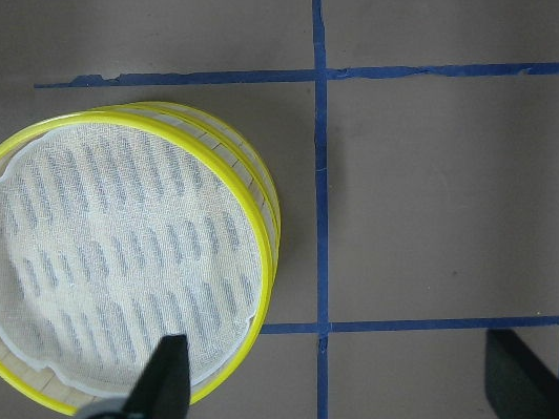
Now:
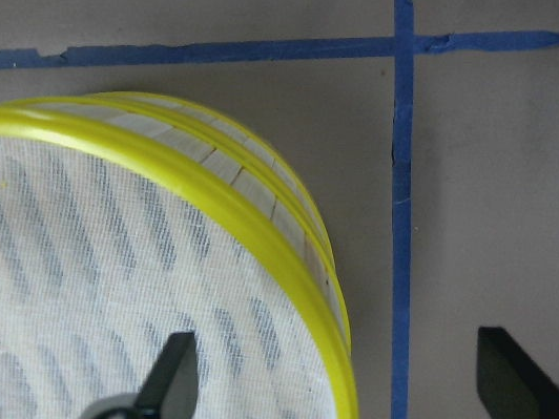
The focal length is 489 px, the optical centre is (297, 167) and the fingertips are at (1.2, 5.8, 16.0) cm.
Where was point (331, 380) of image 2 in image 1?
[261, 255]
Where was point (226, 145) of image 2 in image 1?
[212, 132]
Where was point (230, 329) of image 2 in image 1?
[212, 228]
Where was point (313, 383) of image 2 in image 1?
[255, 258]
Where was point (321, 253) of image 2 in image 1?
[261, 190]
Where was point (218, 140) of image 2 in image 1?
[208, 129]
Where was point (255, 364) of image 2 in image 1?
[225, 248]
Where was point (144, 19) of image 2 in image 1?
[165, 58]
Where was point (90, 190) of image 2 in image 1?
[141, 153]
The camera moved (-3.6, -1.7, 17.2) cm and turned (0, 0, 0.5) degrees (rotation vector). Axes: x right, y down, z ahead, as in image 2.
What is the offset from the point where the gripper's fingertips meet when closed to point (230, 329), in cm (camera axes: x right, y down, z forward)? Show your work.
In image 1: (212, 228)
Lens distortion: small
Corrected for the turn = (212, 228) rotated by (0, 0, -0.5) degrees = (213, 229)
Disparity in y = 229 - 329 = -100 px
Pixels from centre = 229 - 167 = 62 px
Depth = (focal length · move down - pixels from centre · move ahead) / disparity = (489 · (-1.7) - 62 · 17.2) / (-100) = (-831.3 - 1066.4) / (-100) = -1897.7 / (-100) = 19.0 cm
Right of the camera = (x - centre x) · depth / focal length = (230 - 297) · 19.0 / 489 = -2.6 cm
Down from the camera = (y - centre y) · depth / focal length = (329 - 167) · 19.0 / 489 = 6.3 cm
From the fingertips = (right, down, depth) - fingertips = (-2.6, 6.3, 19.0) - (1.2, 5.8, 16.0) = (-3.8, 0.5, 3.0) cm
If I closed now, would that point be between the fingertips? no
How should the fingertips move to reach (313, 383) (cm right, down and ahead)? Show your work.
In image 1: (255, 258)
Lens distortion: small
Corrected for the turn = (255, 258) rotated by (0, 0, -0.5) degrees = (256, 258)
Disparity in y = 258 - 383 = -125 px
Pixels from centre = 258 - 167 = 91 px
Depth = (focal length · move down - pixels from centre · move ahead) / disparity = (489 · (-1.7) - 91 · 17.2) / (-125) = (-831.3 - 1565.2) / (-125) = -2396.5 / (-125) = 19.2 cm
Right of the camera = (x - centre x) · depth / focal length = (313 - 297) · 19.2 / 489 = 0.6 cm
Down from the camera = (y - centre y) · depth / focal length = (383 - 167) · 19.2 / 489 = 8.5 cm
From the fingertips = (right, down, depth) - fingertips = (0.6, 8.5, 19.2) - (1.2, 5.8, 16.0) = (-0.6, 2.7, 3.2) cm
If I closed now, would that point be between the fingertips? no
